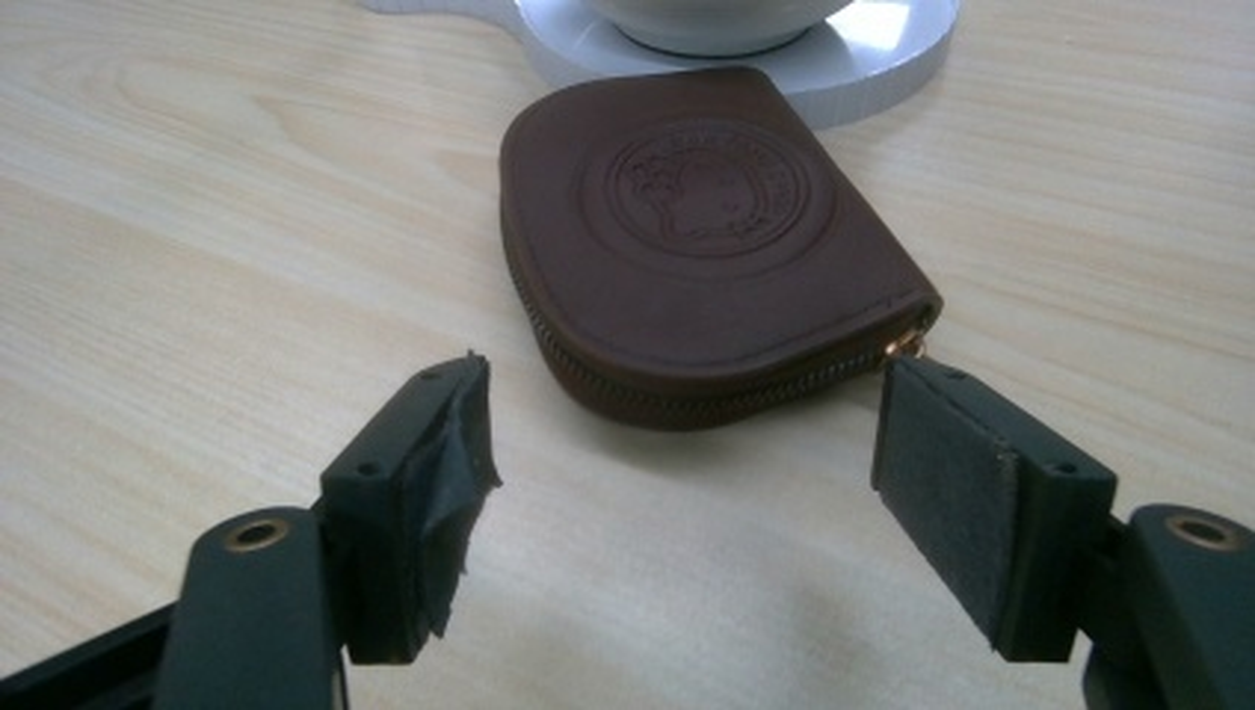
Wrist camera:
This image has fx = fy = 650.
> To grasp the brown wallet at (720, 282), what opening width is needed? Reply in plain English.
The estimated width of the brown wallet at (720, 282) is 8.2 centimetres.
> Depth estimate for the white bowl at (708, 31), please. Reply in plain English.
The white bowl at (708, 31) lies at roughly 19.7 centimetres from the camera.
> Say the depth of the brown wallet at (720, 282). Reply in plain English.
The z-distance from the camera to the brown wallet at (720, 282) is 13.7 centimetres.
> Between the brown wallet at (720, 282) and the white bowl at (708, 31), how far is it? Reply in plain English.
The actual distance between the white bowl at (708, 31) and the brown wallet at (720, 282) is close to 10.3 centimetres.
